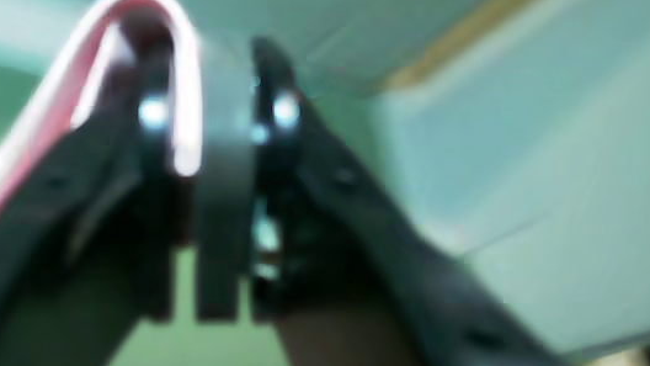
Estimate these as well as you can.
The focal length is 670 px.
So how far away from us is the point at <323, 316> in this picture?
a) 3.5 inches
b) 1.9 inches
Answer: a)
which of the point at <1, 27> and the point at <602, 169> does the camera see from farther away
a) the point at <602, 169>
b) the point at <1, 27>
Answer: a)
The point at <326, 20>: less than 39 inches from camera?
a) Yes
b) No
Answer: a)
What depth would a depth sensor at the camera report for the point at <511, 105>?
a) 14.0 inches
b) 23.6 inches
Answer: b)
Has the point at <346, 49> got more than 30 inches of space between it and the camera?
a) No
b) Yes
Answer: a)
